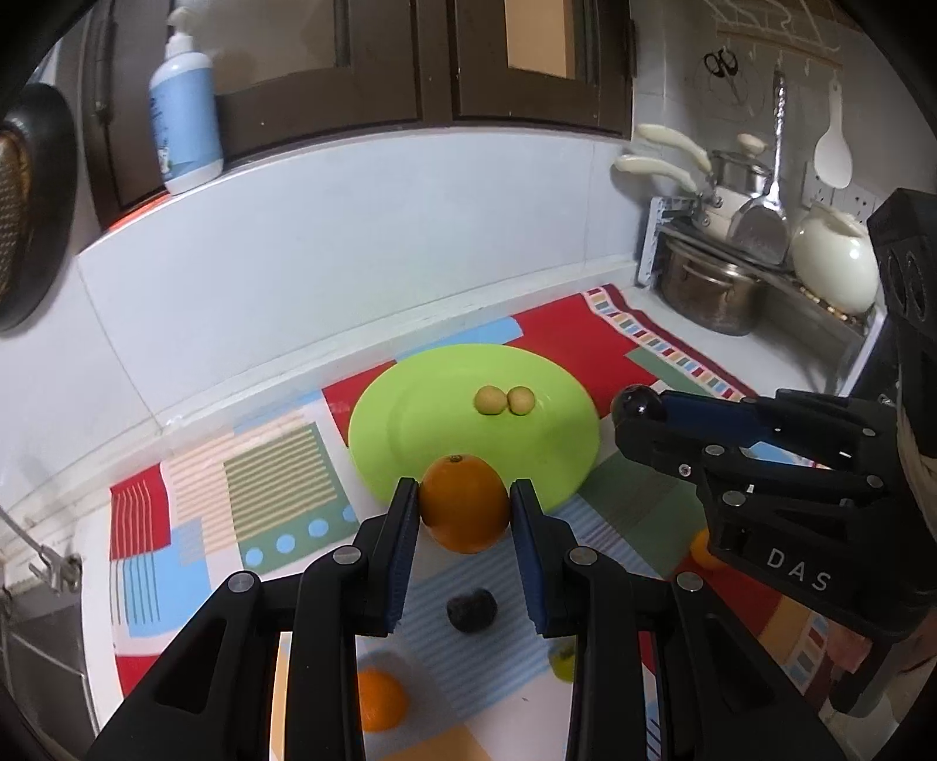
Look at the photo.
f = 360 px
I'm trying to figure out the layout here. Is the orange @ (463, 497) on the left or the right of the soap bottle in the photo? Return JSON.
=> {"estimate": "right"}
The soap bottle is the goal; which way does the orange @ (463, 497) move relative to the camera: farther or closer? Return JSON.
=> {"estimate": "farther"}
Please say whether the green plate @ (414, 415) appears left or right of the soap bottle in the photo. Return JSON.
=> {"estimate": "right"}
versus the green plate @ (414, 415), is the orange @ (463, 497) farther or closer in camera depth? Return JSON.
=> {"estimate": "closer"}
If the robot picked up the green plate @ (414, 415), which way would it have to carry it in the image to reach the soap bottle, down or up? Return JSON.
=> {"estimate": "up"}
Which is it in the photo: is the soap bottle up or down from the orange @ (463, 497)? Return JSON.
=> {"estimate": "up"}
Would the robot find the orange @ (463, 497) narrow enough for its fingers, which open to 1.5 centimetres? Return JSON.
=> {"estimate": false}
